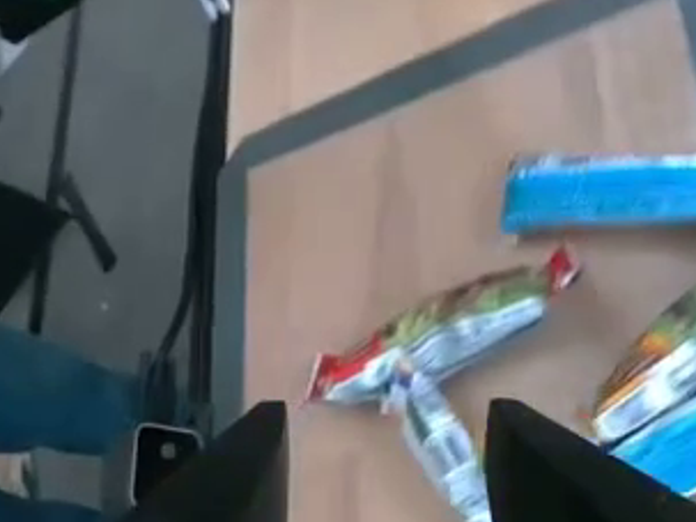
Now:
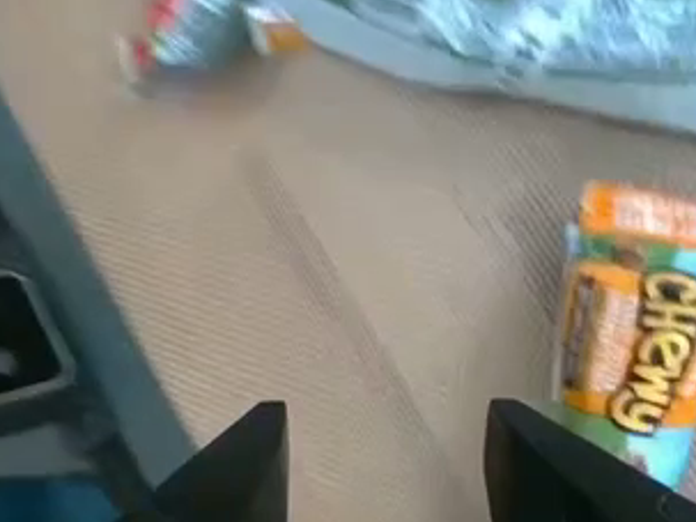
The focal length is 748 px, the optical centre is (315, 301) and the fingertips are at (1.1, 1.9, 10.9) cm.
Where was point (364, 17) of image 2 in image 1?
[425, 451]
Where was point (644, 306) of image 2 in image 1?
out of view
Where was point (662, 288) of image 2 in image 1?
out of view
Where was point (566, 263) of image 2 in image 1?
out of view
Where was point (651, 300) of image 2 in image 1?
out of view
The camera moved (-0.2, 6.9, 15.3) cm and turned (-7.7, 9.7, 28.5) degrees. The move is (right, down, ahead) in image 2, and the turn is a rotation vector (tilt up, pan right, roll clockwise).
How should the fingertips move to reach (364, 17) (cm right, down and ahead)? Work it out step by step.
In image 1: (425, 451)
Lens distortion: small
Corrected for the turn = (425, 451) rotated by (7.7, -9.7, -28.5) degrees = (334, 313)
Shift in y = 313 - 17 = 296 px
Pixels from centre = 313 - 301 = 12 px
Depth = (focal length * move down - pixels from centre * move ahead) / shift = (748 * 6.9 - 12 * 15.3) / 296 = (5161.2 - 183.6) / 296 = 4977.6 / 296 = 16.8 cm
Right of the camera = (x - centre x) * depth / focal length = (364 - 315) * 16.8 / 748 = 1.1 cm
Down from the camera = (y - centre y) * depth / focal length = (17 - 301) * 16.8 / 748 = -6.4 cm
Offset = (right, down, depth) - fingertips = (1.1, -6.4, 16.8) - (1.1, 1.9, 10.9) = (0.0, -8.3, 5.9) cm
Would closing now pinch that exact spot? no
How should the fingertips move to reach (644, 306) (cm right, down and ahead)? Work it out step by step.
In image 1: out of view, so can't triangulate
Depth by eye ~ 14.8 cm
Right of the camera = (x - centre x) * depth / focal length = (644 - 315) * 14.8 / 748 = 6.5 cm
Down from the camera = (y - centre y) * depth / focal length = (306 - 301) * 14.8 / 748 = 0.1 cm
Offset = (right, down, depth) - fingertips = (6.5, 0.1, 14.8) - (1.1, 1.9, 10.9) = (5.4, -1.8, 3.9) cm
Would closing now pinch that exact spot? no
